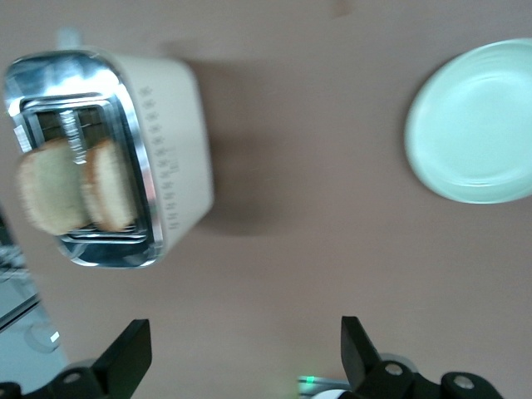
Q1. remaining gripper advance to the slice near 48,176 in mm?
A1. Close to 185 millimeters.

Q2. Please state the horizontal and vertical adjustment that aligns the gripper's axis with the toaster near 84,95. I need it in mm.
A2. To center the toaster near 84,95 on the tool axis, the gripper moves 173 millimeters to the left and 155 millimeters up.

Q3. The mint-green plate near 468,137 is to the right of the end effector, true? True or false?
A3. true

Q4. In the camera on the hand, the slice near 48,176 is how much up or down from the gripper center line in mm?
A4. Moving 75 millimeters up aligns it.

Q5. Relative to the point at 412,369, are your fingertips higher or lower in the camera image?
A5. In the camera image, the fingertips appear higher than the point at 412,369.

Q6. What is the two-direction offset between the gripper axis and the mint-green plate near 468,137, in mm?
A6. To center the mint-green plate near 468,137 on the tool axis, the gripper moves 273 millimeters to the right and 125 millimeters up.

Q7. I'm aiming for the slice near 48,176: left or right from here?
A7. For the slice near 48,176, it's left.

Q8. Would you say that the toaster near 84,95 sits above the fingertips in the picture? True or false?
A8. True.

